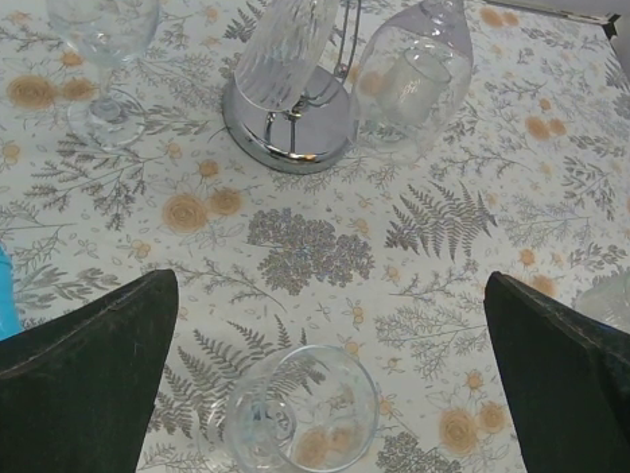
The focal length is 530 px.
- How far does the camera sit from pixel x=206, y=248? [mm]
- It's about 488 mm away.
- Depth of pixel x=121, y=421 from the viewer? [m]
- Roughly 0.115 m from the viewpoint.
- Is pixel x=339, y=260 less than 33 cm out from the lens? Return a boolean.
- false
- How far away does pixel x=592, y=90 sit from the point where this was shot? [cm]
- I'd estimate 79.3 cm.
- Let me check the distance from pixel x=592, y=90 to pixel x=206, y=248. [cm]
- They're about 65.7 cm apart.
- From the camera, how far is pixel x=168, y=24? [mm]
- About 579 mm from the camera.
